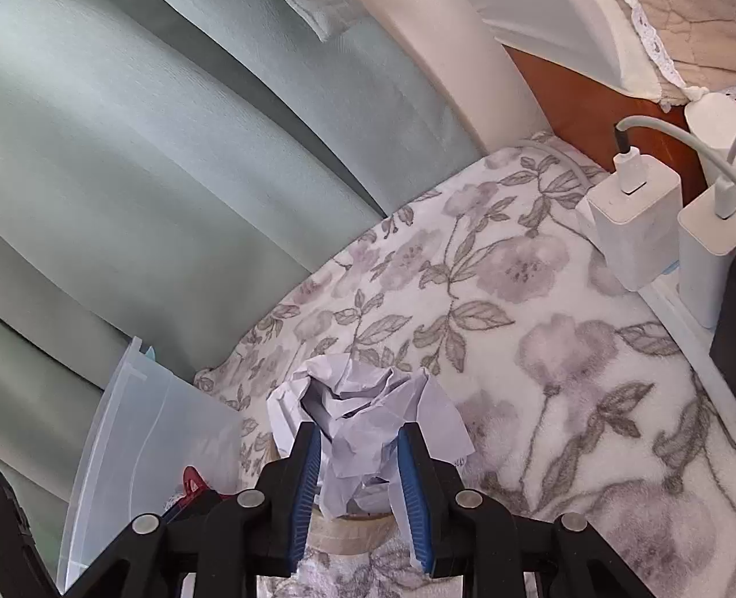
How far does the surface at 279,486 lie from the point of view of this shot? ~3.1 inches
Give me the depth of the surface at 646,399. ~5.1 inches
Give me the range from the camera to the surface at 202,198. ~13.4 inches
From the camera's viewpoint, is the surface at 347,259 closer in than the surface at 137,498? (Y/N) N
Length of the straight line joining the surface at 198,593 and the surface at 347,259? ~15.0 inches
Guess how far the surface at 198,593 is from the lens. ~1.5 inches
